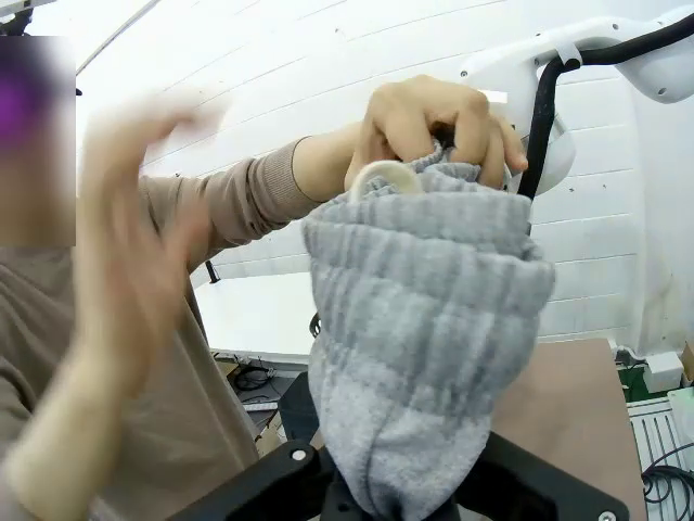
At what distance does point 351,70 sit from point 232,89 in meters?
0.625

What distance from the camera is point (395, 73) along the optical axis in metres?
1.477

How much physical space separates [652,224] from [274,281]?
5.305 ft

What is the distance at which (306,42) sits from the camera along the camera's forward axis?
5.057 ft

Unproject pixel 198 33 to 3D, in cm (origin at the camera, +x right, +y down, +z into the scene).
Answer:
(-75.4, -119.7, 168.0)

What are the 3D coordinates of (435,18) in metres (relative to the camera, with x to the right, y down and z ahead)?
(0.358, -0.981, 1.323)

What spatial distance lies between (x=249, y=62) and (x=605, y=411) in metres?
1.889

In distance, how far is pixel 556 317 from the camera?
164.7 centimetres

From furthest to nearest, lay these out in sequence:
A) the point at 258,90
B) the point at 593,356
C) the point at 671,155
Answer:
the point at 258,90
the point at 671,155
the point at 593,356

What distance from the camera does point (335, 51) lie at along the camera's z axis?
1.516 meters

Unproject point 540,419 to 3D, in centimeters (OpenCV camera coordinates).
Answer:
(33.6, 26.5, 58.4)

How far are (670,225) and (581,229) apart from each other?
42.2cm

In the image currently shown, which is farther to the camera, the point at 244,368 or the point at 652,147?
the point at 244,368

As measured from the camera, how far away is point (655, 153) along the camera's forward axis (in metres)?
1.168

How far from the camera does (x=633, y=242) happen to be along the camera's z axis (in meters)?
1.360

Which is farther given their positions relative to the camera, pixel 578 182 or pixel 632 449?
pixel 578 182

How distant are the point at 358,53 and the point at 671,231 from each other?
153.5cm

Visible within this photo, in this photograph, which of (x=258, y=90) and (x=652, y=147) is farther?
(x=258, y=90)

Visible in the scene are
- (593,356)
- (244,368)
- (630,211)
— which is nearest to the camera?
(593,356)

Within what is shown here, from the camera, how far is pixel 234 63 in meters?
1.690

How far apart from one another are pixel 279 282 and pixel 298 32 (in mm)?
1108

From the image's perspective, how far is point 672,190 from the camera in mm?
1178

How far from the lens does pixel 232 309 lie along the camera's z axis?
142.5 centimetres
